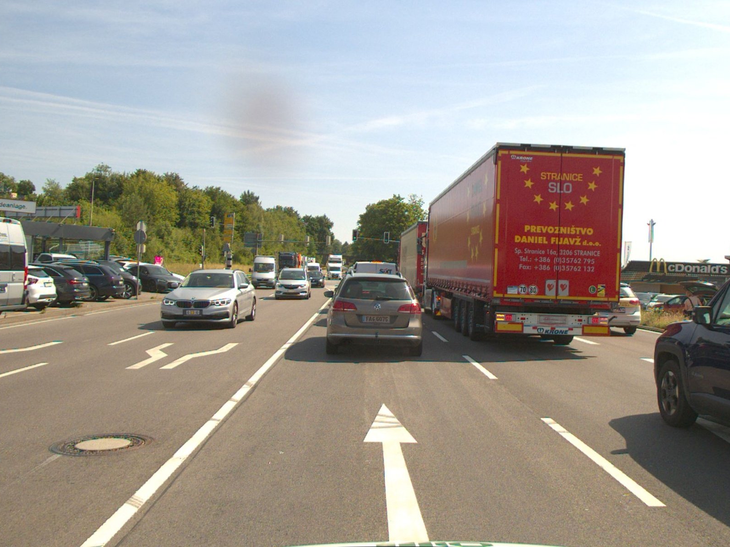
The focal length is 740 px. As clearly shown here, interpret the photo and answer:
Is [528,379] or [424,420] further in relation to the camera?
[528,379]

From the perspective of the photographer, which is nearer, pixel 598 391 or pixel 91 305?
pixel 598 391

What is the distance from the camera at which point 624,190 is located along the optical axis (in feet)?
47.4

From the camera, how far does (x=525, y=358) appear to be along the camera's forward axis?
45.1ft

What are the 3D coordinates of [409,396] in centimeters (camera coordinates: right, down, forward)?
(54, 143, 895)

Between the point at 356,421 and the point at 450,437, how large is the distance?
110cm

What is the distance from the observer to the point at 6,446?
6327 mm

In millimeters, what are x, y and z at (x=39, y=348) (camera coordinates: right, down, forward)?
(-6152, 1349, 14220)

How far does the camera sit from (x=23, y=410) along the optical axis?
7.90m

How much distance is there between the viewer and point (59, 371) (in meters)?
11.1

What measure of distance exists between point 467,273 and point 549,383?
7777 millimetres

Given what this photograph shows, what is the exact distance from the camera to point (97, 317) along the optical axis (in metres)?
22.3

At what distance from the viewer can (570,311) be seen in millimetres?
15721

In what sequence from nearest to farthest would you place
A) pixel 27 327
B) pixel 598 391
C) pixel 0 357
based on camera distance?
pixel 598 391 < pixel 0 357 < pixel 27 327

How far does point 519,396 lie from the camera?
9.19m

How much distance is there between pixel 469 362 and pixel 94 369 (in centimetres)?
604

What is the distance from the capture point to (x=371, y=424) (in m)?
7.43

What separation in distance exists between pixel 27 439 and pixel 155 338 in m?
9.91

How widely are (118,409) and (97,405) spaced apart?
0.39 metres

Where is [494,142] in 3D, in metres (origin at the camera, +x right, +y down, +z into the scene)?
(2.55, -2.46, 14.38)

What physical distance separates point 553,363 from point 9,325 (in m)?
13.7

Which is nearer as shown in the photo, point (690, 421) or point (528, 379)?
point (690, 421)

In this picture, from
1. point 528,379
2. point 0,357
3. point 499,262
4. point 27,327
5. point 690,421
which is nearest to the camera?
point 690,421
